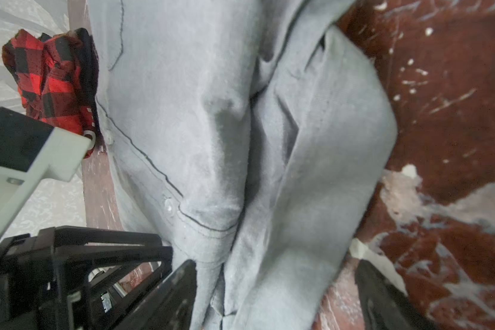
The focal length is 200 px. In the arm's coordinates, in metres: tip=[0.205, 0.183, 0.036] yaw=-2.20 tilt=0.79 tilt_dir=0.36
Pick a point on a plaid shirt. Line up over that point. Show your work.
Plaid shirt: pixel (67, 101)
Spot straight below the gripper: (303, 245)
Error right in the image ≈ -0.431 m
Error up in the image ≈ 0.119 m
Image right, in the arm's axes = (cos(yaw), sin(yaw)) = (cos(-2.20), sin(-2.20)) = (-0.589, -0.808)
Image up, in the arm's axes = (-sin(yaw), cos(yaw)) = (0.808, -0.589)
Move = error right · image right + error up · image up = -0.431 · (-0.589, -0.808) + 0.119 · (0.808, -0.589) = (0.350, 0.278) m
Target = tip + move = (0.205, 0.183) + (0.350, 0.278) = (0.555, 0.461) m
Distance to move = √(0.350² + 0.278²) = 0.447 m
Already lined up (within 0.02 m)? 0.447 ≥ 0.02, so no
